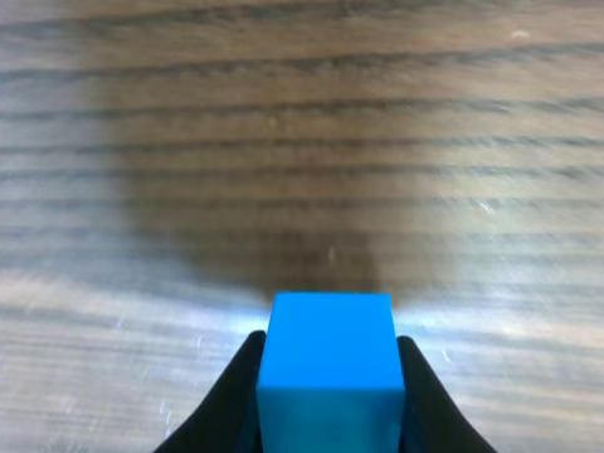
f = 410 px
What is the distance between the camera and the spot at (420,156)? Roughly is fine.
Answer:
Roughly 4 inches.
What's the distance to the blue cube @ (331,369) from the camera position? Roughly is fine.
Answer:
Roughly 3 inches.
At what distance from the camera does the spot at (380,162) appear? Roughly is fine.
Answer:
Roughly 4 inches.
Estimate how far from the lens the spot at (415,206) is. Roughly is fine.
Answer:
Roughly 4 inches.
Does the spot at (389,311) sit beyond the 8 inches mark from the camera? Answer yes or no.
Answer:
No.
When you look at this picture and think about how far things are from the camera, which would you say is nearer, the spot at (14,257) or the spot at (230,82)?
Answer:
The spot at (230,82).
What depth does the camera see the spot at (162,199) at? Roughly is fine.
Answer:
Roughly 4 inches.
